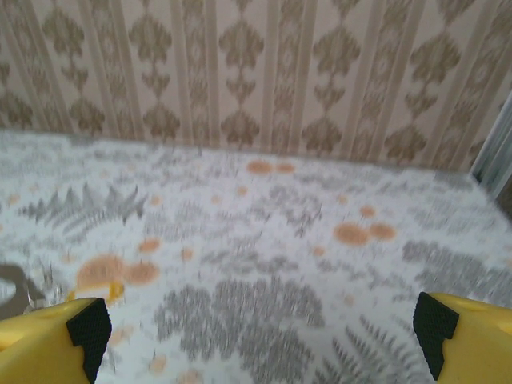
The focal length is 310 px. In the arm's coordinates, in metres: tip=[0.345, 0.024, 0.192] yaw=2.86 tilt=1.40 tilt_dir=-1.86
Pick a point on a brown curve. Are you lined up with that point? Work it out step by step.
Brown curve: pixel (22, 290)
Spot straight below the gripper: below the image
Gap right in the image ~ -0.222 m
Gap up in the image ~ 0.137 m
Image right, in the arm's axes = (cos(yaw), sin(yaw)) = (cos(2.86), sin(2.86)) = (-0.961, 0.278)
Image up, in the arm's axes = (-sin(yaw), cos(yaw)) = (-0.278, -0.961)
Move = gap right * image right + gap up * image up = -0.222 * (-0.961, 0.278) + 0.137 * (-0.278, -0.961) = (0.175, -0.193) m
Target = tip + move = (0.345, 0.024) + (0.175, -0.193) = (0.520, -0.169) m
Distance to move = sqrt(0.175**2 + (-0.193)**2) = 0.261 m
Lined up (within 0.02 m)? 0.261 >= 0.02, so no
